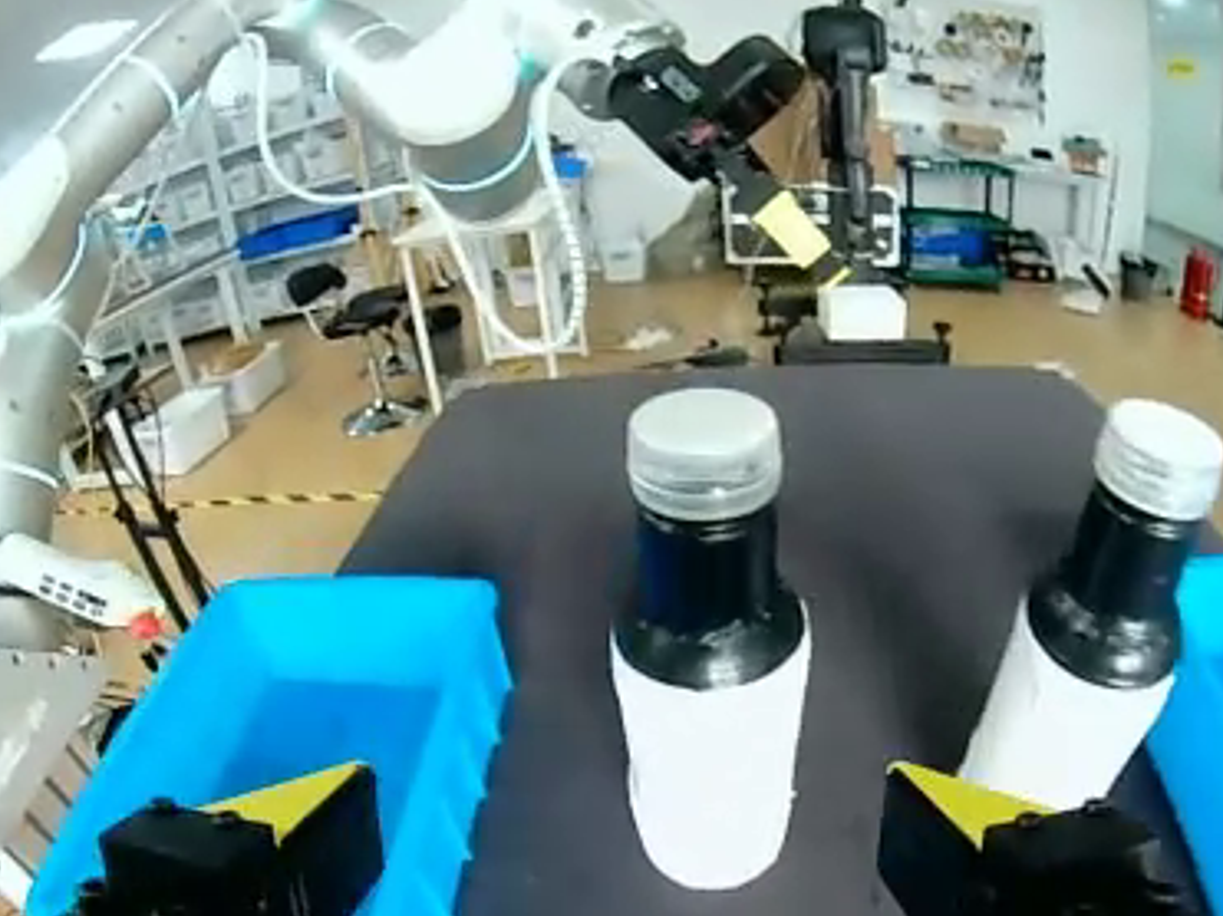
[request] What horizontal direction, left or right, takes the grey cap at 703,446 to the bottle at 1082,683 in this picture?
(A) left (B) right
[reply] B
[request] Is the grey cap at 703,446 narrow enough for the robot's fingers, which open to 20 millimetres?
(A) Yes (B) No
[reply] B
[request] Does the bottle at 1082,683 need to move down or up in the image so that it reaches the grey cap at 703,446?
(A) up (B) down
[reply] A
